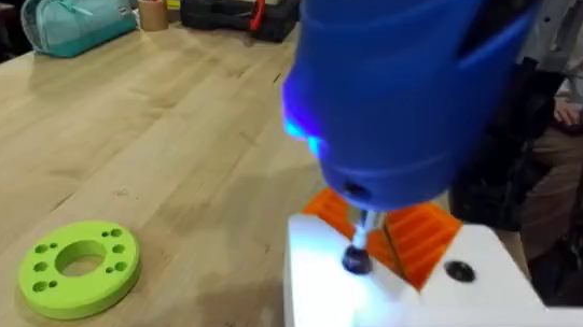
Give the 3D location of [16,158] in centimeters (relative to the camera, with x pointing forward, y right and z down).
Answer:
(43.8, -31.8, -0.6)

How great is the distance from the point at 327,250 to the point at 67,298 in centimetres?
27.4

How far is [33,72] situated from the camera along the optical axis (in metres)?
0.610

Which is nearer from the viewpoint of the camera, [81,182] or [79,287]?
[79,287]

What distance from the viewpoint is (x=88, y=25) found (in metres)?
0.681

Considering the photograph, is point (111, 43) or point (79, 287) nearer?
point (79, 287)

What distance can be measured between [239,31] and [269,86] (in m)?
0.261

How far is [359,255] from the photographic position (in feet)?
0.320

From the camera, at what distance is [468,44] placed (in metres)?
0.073

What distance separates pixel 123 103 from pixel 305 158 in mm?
280

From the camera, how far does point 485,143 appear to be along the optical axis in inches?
18.53

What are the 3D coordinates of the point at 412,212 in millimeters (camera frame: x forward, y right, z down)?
(131, 39, 16)

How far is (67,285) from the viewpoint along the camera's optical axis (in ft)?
0.980

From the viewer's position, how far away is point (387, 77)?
0.077m

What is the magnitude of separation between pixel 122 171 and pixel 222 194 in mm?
121

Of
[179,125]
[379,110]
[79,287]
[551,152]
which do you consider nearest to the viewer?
[379,110]

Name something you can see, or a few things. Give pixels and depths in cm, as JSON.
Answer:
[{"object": "screw", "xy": [357, 259], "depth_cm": 9.7}]

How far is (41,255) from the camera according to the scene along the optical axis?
317mm
